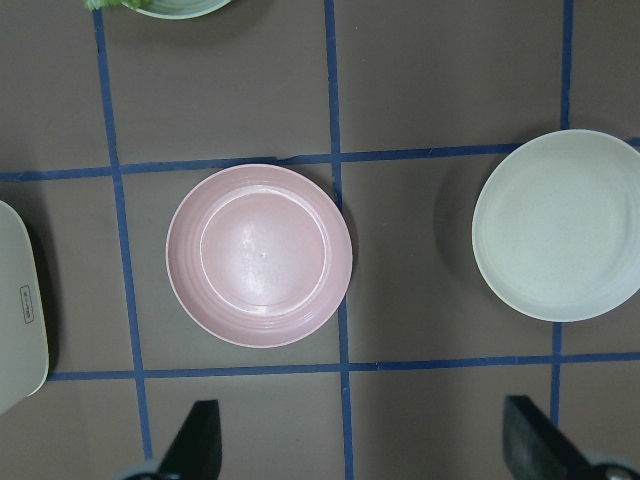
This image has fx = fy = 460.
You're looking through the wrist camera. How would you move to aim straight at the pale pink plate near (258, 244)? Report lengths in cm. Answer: Translate 8.7cm to the left and 1.3cm up.
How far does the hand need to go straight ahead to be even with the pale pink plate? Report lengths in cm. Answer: Close to 36.5cm.
